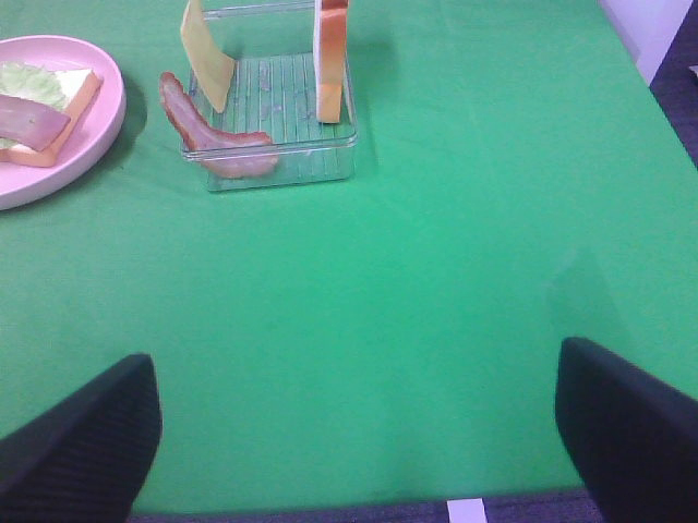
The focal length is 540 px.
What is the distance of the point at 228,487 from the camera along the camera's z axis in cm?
31.2

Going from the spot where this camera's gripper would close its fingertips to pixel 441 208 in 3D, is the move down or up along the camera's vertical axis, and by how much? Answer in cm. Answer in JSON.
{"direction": "up", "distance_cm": 5.7}

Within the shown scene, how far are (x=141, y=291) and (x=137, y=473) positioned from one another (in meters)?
0.300

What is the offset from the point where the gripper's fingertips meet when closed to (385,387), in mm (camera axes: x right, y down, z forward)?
(23, 60, 221)

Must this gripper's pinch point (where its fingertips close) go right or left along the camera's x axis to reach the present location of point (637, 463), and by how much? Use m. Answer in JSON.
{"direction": "right", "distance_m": 0.048}

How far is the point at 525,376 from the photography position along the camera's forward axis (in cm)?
34.2

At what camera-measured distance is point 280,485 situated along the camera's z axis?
311 mm

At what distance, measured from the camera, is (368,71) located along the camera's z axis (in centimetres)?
52.4

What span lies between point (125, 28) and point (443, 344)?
0.469m

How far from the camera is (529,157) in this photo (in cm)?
45.1

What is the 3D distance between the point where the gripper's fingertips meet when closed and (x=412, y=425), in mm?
225

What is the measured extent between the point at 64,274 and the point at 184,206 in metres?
0.098

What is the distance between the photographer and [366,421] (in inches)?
12.99

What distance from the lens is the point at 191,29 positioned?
44.9 cm

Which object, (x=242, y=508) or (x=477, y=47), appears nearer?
(x=242, y=508)

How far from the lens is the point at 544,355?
0.349 meters

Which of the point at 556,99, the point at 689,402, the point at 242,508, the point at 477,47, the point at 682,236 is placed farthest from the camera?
the point at 477,47

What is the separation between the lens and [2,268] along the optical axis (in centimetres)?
40.4

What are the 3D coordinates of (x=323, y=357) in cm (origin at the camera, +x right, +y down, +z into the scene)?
(-1.6, 7.6, 35.4)

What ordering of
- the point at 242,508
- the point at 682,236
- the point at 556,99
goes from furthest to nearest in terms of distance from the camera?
the point at 556,99, the point at 682,236, the point at 242,508

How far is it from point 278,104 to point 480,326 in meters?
0.273

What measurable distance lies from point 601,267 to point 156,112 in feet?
1.294

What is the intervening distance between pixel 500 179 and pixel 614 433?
357 millimetres

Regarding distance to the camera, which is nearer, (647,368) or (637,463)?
(637,463)

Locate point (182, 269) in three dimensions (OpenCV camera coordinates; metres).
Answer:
(-0.121, 0.020, 0.398)

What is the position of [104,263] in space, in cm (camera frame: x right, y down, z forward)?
(-18.0, 1.6, 40.4)
